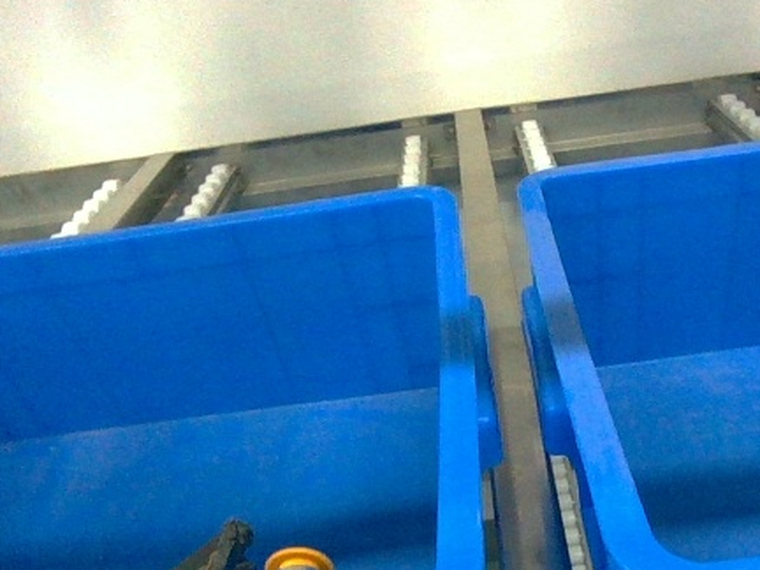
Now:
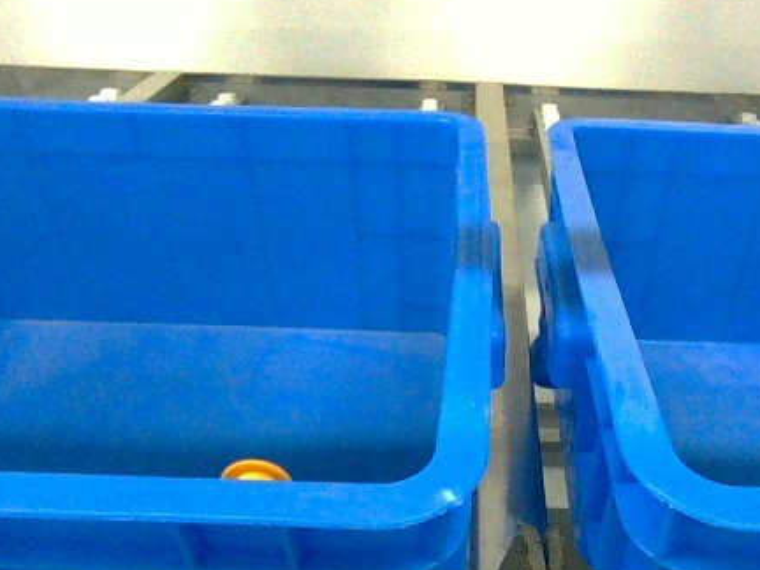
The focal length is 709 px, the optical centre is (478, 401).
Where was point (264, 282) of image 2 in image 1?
[278, 365]
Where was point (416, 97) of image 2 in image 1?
[399, 137]
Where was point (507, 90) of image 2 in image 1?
[486, 114]
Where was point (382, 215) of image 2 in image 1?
[376, 289]
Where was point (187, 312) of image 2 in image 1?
[211, 403]
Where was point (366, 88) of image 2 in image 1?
[350, 137]
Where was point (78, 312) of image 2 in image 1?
[113, 418]
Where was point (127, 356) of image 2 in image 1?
[164, 454]
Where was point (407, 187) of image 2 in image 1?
[394, 261]
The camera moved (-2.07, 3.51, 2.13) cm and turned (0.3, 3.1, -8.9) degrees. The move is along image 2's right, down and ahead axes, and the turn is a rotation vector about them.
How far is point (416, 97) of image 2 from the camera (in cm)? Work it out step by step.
Match in image 1: (399, 137)
Lens distortion: small
With the camera's turn undone = (399, 137) rotated by (-0.3, -3.1, 8.9) degrees = (402, 128)
Disparity in y = 128 - 97 = 31 px
Pixels from centre = 128 - 401 = -273 px
Depth = (focal length · move down - pixels from centre · move ahead) / disparity = (709 · 3.51 - (-273) · 2.13) / 31 = (2488.59 - (-581.49)) / 31 = 3070.08 / 31 = 99.0 cm
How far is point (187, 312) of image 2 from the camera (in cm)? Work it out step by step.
Match in image 1: (211, 403)
Lens distortion: small
With the camera's turn undone = (211, 403) rotated by (-0.3, -3.1, 8.9) degrees = (169, 362)
Disparity in y = 362 - 312 = 50 px
Pixels from centre = 362 - 401 = -39 px
Depth = (focal length · move down - pixels from centre · move ahead) / disparity = (709 · 3.51 - (-39) · 2.13) / 50 = (2488.59 - (-83.07)) / 50 = 2571.66 / 50 = 51.4 cm
